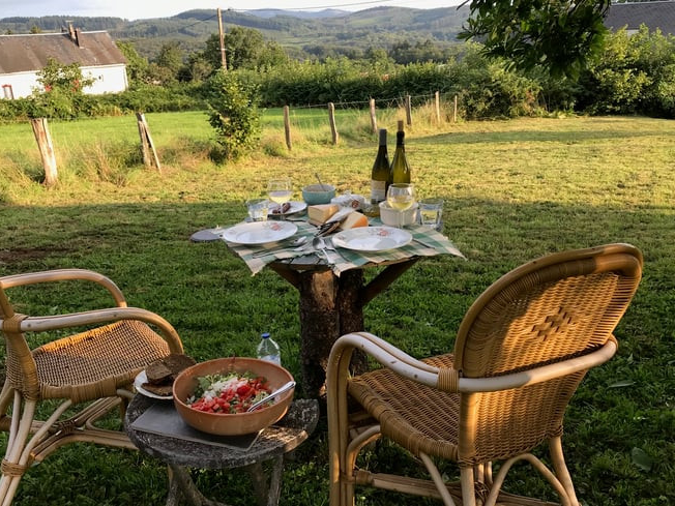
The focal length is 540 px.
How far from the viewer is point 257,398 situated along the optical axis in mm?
1651

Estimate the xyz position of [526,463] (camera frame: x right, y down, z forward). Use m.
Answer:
(0.79, 0.89, 2.30)

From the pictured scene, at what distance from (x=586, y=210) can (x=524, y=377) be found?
521 cm

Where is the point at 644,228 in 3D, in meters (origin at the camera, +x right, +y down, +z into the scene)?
(2.94, -0.24, 5.28)

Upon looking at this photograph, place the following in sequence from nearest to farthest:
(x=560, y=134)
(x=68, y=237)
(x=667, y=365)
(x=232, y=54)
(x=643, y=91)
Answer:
(x=667, y=365) < (x=68, y=237) < (x=560, y=134) < (x=643, y=91) < (x=232, y=54)

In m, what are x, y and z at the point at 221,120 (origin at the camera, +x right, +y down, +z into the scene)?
(-1.98, -2.24, 9.11)

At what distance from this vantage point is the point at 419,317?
3604 millimetres

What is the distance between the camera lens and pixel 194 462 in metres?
1.45

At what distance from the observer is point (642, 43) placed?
1796 cm

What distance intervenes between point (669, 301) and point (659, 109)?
16683 mm

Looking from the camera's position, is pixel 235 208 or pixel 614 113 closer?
pixel 235 208

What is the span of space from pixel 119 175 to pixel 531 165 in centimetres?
641

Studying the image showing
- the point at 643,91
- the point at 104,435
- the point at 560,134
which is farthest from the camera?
the point at 643,91

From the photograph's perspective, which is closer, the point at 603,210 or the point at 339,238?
the point at 339,238

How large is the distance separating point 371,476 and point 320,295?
2.57ft

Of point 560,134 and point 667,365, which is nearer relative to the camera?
point 667,365

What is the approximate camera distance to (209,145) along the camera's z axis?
9421mm

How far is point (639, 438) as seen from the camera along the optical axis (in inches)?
94.2

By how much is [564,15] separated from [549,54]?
17 centimetres

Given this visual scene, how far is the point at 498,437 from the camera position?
1519 mm

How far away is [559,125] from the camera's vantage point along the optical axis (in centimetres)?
1416

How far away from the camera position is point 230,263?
4.66 meters

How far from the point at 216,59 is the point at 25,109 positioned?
24.8 metres
